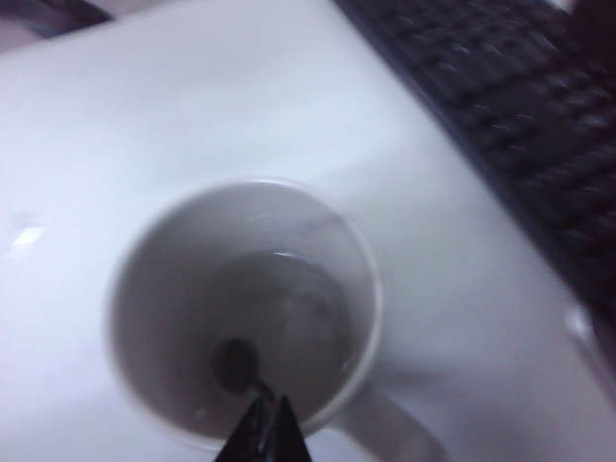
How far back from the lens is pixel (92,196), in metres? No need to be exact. 0.30
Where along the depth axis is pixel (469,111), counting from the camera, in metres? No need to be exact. 0.29
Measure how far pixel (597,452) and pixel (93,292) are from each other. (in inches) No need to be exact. 11
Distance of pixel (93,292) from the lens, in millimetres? 269
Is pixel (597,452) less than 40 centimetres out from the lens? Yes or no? yes
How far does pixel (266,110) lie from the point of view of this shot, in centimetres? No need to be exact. 33
